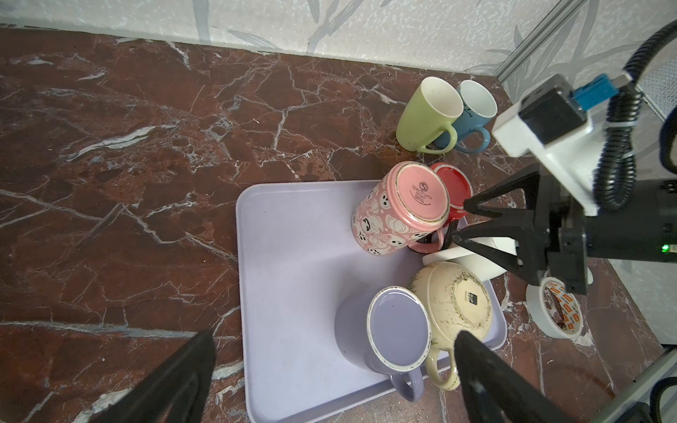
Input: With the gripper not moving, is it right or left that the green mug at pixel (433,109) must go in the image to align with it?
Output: left
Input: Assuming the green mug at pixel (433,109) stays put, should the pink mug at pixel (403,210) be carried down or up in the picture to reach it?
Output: up
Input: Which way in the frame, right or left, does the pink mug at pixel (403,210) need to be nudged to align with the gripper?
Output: left
